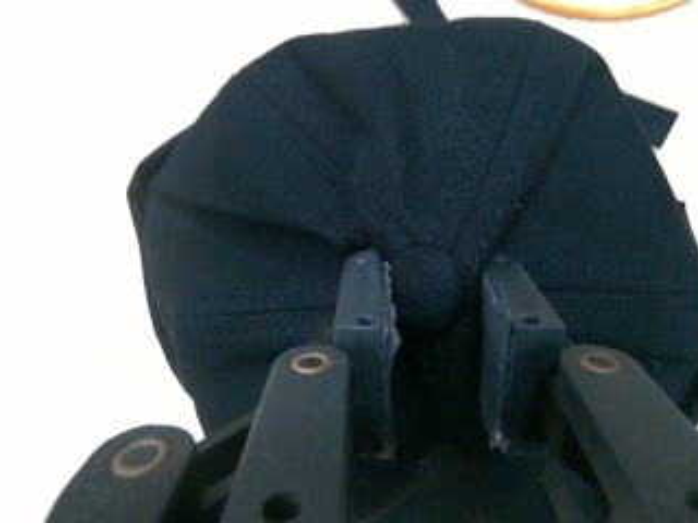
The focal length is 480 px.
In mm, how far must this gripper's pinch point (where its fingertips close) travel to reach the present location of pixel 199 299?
55

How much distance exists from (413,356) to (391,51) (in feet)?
0.256

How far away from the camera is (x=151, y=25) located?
244 millimetres

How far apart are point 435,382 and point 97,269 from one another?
7.91 inches

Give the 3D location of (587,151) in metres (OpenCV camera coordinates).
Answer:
(0.059, -0.027, 0.113)

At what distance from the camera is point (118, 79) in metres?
0.244

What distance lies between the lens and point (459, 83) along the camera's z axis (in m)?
0.113

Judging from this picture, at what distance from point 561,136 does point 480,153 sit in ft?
0.078

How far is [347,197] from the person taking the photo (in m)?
0.111

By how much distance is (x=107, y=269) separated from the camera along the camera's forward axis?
0.238 metres

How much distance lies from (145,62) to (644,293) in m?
0.244

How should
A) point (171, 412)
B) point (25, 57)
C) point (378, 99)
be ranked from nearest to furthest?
point (378, 99) < point (171, 412) < point (25, 57)

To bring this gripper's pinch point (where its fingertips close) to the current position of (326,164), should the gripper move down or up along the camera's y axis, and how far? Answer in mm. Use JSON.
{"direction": "up", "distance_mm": 31}

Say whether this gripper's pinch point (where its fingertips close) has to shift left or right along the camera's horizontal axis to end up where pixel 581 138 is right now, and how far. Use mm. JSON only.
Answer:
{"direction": "right", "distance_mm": 41}

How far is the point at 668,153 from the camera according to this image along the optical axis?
0.652 feet

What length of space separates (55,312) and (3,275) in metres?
0.035

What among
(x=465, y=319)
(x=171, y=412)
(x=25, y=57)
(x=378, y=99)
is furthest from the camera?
(x=25, y=57)

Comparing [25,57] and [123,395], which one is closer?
[123,395]

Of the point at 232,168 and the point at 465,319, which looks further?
the point at 232,168

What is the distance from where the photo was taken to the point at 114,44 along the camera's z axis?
24.6 cm

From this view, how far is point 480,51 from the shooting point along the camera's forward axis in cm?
11.7

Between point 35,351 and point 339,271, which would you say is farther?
point 35,351

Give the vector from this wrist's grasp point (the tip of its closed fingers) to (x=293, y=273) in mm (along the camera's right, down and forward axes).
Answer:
(-30, -5, 1)

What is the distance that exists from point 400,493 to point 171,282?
78 millimetres

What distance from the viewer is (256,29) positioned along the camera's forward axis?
23.5cm

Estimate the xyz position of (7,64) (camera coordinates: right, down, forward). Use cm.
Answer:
(-17.6, -10.2, 25.5)

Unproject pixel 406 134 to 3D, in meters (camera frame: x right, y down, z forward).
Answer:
(0.014, -0.030, 0.110)
